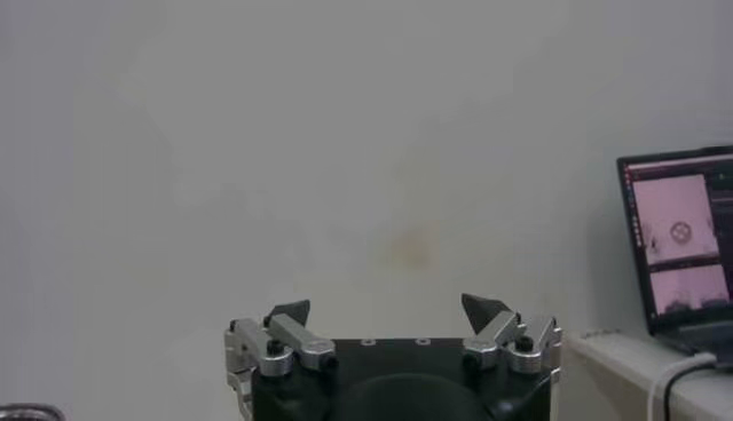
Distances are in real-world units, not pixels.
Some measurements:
Input: Please compute the straight-line distance between pixel (26, 36) and pixel (116, 140).
Output: About 0.205 m
Input: distance from camera to pixel (258, 294)?
Output: About 0.585 m
Input: How far away does pixel (354, 196) sit from the point where this was shot?
Output: About 0.587 m
Input: What distance is pixel (32, 333) from the camera at?
Output: About 0.581 m
